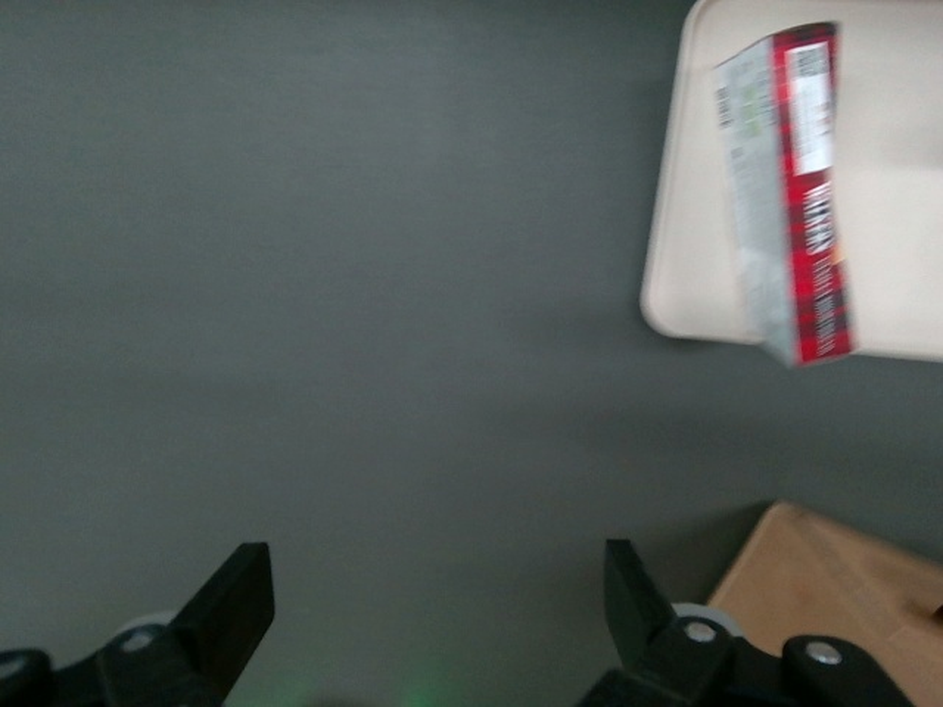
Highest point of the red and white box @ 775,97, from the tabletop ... 0.124 metres
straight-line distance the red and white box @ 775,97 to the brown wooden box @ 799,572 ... 0.368 metres
